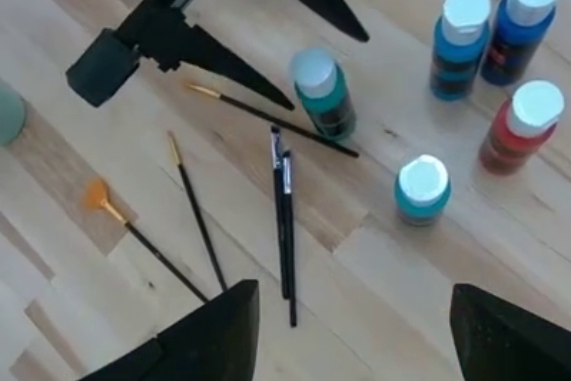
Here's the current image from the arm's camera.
- Where is the teal paint bottle at pixel x=318, y=75 relative to the red paint bottle at pixel x=524, y=123 in the image, left or right? Answer in JSON.
- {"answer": "left"}
- Should the gripper go up or down in the frame to retreat from the red paint bottle at pixel x=524, y=123? Answer in JSON.
- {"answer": "down"}
- Would the fingertips overshoot the teal paint bottle at pixel x=318, y=75 if the gripper advanced 30cm? Answer in JSON.
- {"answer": true}
